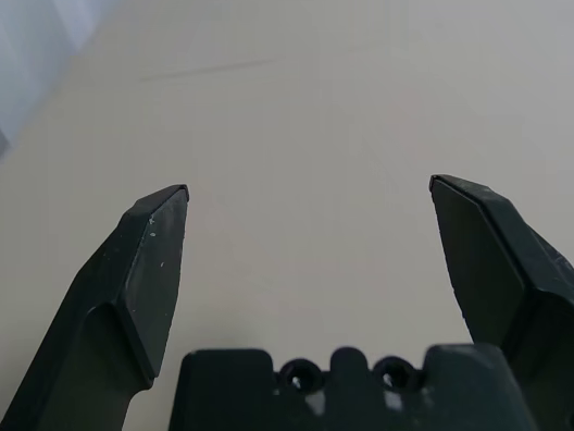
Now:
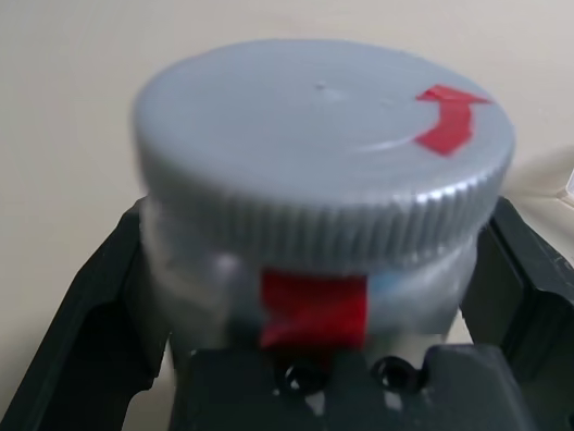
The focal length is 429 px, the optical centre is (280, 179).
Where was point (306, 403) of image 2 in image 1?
on the gripper
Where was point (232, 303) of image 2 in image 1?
out of view
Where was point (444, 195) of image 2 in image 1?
out of view
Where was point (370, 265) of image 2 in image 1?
out of view
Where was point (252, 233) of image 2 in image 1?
out of view
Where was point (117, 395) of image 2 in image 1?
on the gripper
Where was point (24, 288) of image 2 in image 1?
hidden
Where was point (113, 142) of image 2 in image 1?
hidden
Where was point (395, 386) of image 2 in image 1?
on the gripper
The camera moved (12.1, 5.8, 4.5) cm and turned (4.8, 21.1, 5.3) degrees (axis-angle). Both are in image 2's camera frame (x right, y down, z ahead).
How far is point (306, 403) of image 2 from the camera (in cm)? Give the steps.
In image 1: it moves with the camera, so can't triangulate
Depth: about 5.8 cm
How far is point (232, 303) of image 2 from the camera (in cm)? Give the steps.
In image 1: out of view, so can't triangulate
Depth: about 7.0 cm
